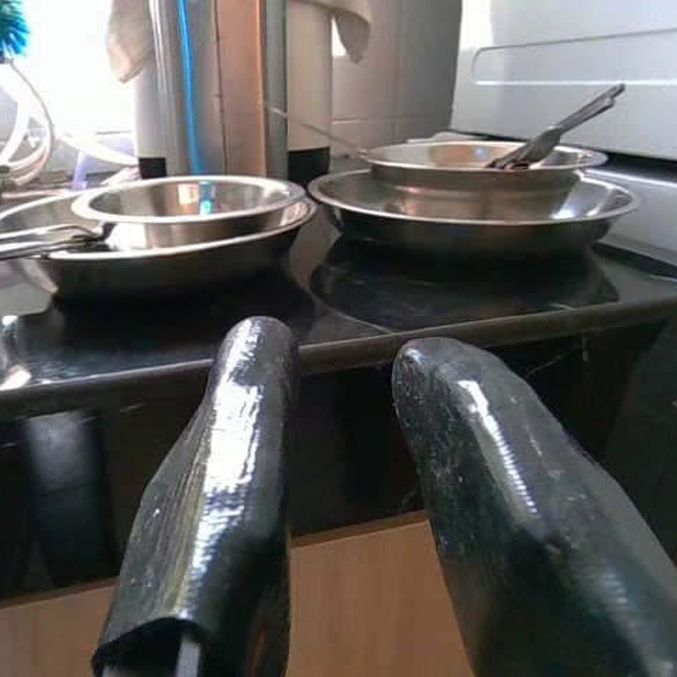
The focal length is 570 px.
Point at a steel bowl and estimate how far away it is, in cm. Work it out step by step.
Position in the image: (466, 191)
Endpoints: (375, 179), (578, 179)
Size in the image = 578 − 375 = 203 px
Actual size ≈ 11.6 cm
Distance from the camera = focal length × actual size / size in the image = 570 × 11.6 / 203 = 32.6 cm
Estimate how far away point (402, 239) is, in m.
0.32
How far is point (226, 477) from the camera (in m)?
0.06
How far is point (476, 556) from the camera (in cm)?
6.7
